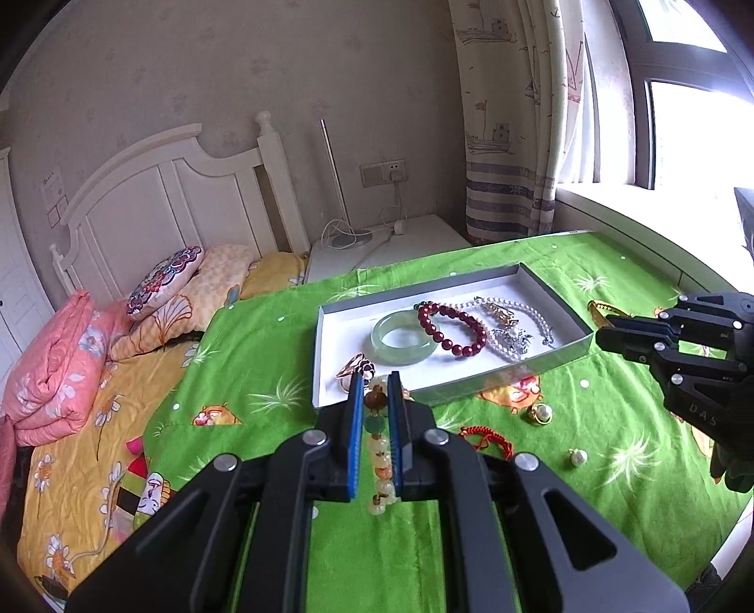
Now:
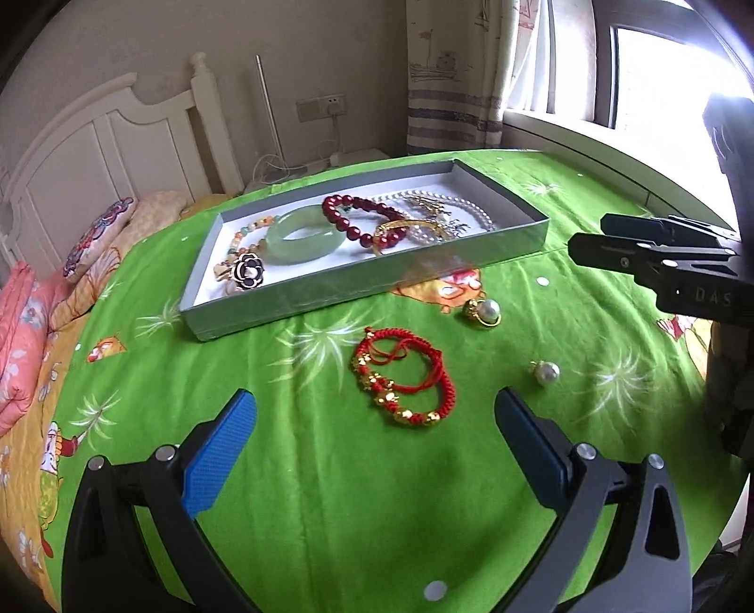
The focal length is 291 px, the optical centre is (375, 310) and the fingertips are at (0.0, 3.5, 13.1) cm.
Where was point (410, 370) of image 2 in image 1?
[490, 456]
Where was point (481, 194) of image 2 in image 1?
[541, 299]
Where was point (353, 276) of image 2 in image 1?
[452, 388]
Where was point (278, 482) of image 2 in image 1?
[402, 531]
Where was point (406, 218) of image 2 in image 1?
[484, 328]
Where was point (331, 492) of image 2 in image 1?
[437, 535]
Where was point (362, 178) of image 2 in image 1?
[444, 281]
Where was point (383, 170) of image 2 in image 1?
[462, 275]
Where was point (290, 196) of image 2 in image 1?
[382, 296]
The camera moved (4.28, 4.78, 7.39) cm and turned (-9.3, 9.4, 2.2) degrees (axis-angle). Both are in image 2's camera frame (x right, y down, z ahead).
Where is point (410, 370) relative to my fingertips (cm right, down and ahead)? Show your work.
In image 1: (490, 456)
Lens distortion: too large to triangulate
Depth by eye ≈ 15.9 cm
Right of the camera = (x - centre x) × depth / focal length = (410 - 375) × 15.9 / 291 = 1.9 cm
Down from the camera = (y - centre y) × depth / focal length = (370 - 310) × 15.9 / 291 = 3.3 cm
Offset = (right, down, depth) - fingertips = (1.9, 3.3, 15.9) - (0.0, 3.5, 13.1) = (1.9, -0.2, 2.8) cm
Between the fingers? no
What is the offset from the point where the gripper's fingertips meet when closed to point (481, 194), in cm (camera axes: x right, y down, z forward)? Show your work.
In image 1: (541, 299)
Lens distortion: too large to triangulate
Depth by eye ≈ 28.3 cm
Right of the camera ≈ 11.4 cm
Down from the camera ≈ -12.6 cm
Offset = (right, down, depth) - fingertips = (11.4, -12.6, 28.3) - (0.0, 3.5, 13.1) = (11.4, -16.1, 15.2) cm
Between the fingers? no
